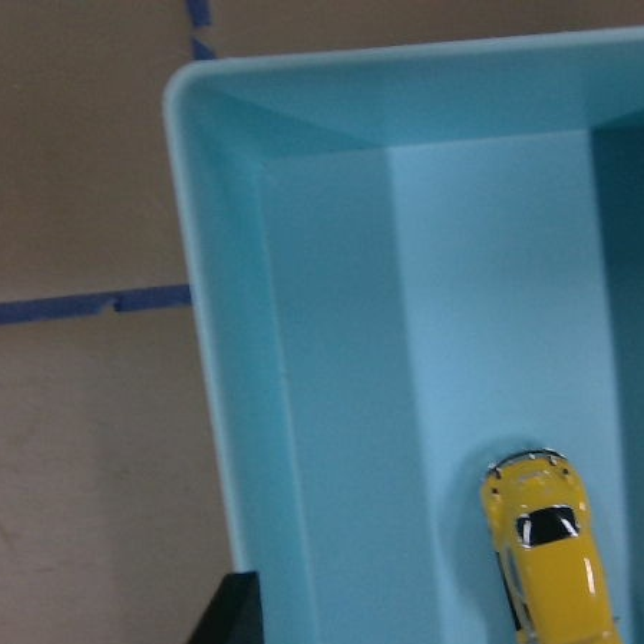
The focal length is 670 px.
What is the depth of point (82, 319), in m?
0.31
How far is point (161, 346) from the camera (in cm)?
31.4
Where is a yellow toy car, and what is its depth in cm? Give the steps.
Location: (532, 494)
Opposite edges: (504, 584), (600, 560)
Span in pixels = sqrt((600 - 504)^2 + (584 - 560)^2) = 99 px
Actual span ≈ 4.4 cm
Depth = focal length * actual span / span in pixels = 670 * 4.4 / 99 = 29.8 cm
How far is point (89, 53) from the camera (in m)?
0.30
